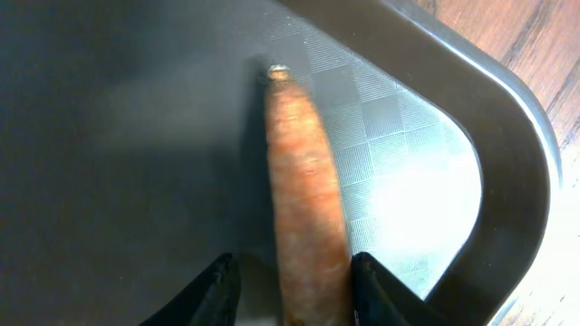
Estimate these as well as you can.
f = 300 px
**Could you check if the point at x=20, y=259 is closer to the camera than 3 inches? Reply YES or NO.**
NO

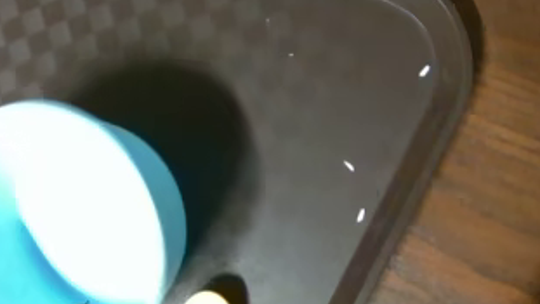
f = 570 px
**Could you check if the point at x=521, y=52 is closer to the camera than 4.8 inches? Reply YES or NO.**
NO

